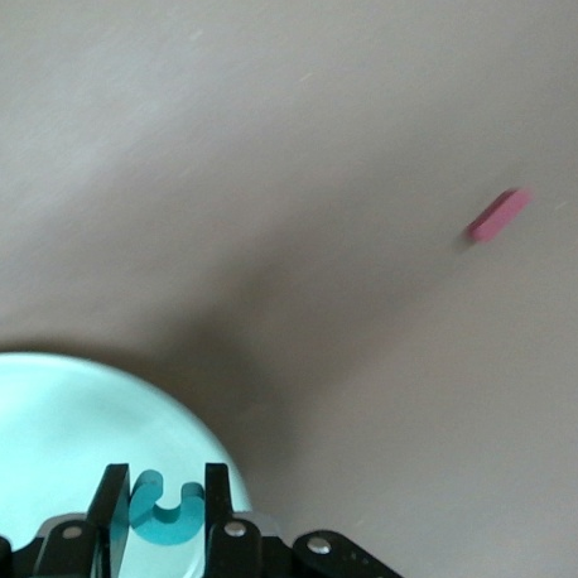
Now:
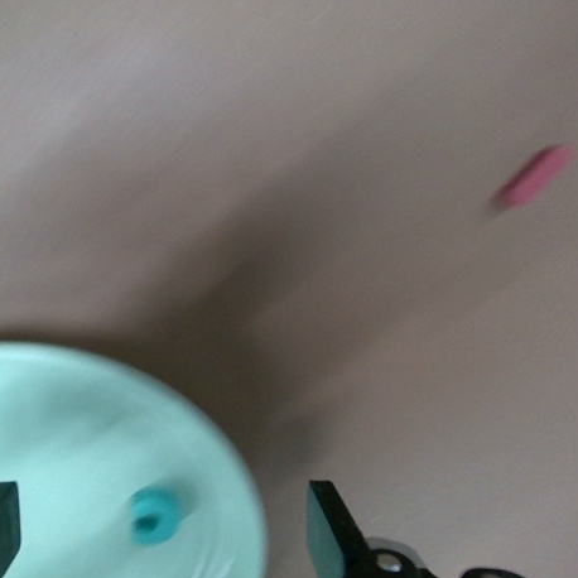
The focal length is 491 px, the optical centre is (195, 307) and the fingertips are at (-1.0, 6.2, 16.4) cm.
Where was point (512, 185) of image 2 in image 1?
[478, 223]
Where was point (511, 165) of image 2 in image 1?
[477, 206]
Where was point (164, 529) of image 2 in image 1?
[184, 531]
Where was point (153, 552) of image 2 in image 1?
[172, 551]
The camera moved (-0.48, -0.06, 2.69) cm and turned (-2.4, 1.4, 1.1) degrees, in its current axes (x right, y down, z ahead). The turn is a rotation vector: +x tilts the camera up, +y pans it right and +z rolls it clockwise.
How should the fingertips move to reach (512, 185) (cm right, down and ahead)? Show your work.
In image 1: (478, 223)
Lens distortion: small
With the camera's turn undone = (478, 223) rotated by (2.4, -1.4, -1.1) degrees = (463, 198)
Parallax in x = 463 - 512 = -49 px
Pixels from centre = 463 - 195 = 268 px
Depth = (focal length × move right - pixels from centre × move ahead) / parallax = (491 × (-0.48) - 268 × 2.69) / (-49) = (-235.68 - 720.92) / (-49) = -956.6 / (-49) = 19.5 cm
Right of the camera ≈ 12.8 cm
Down from the camera ≈ -4.9 cm
Offset = (right, down, depth) - fingertips = (12.8, -4.9, 19.5) - (-1.0, 6.2, 16.4) = (13.8, -11.1, 3.1) cm
Is that point where the fingertips would close? no
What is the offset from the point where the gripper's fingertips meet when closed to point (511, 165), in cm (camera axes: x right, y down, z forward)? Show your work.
In image 1: (477, 206)
Lens distortion: small
With the camera's turn undone = (477, 206) rotated by (2.4, -1.4, -1.1) degrees = (462, 181)
Parallax in x = 462 - 511 = -49 px
Pixels from centre = 462 - 195 = 267 px
Depth = (focal length × move right - pixels from centre × move ahead) / parallax = (491 × (-0.48) - 267 × 2.69) / (-49) = (-235.68 - 718.23) / (-49) = -953.91 / (-49) = 19.5 cm
Right of the camera ≈ 12.7 cm
Down from the camera ≈ -5.7 cm
Offset = (right, down, depth) - fingertips = (12.7, -5.7, 19.5) - (-1.0, 6.2, 16.4) = (13.7, -11.9, 3.1) cm
Is that point where the fingertips would close? no
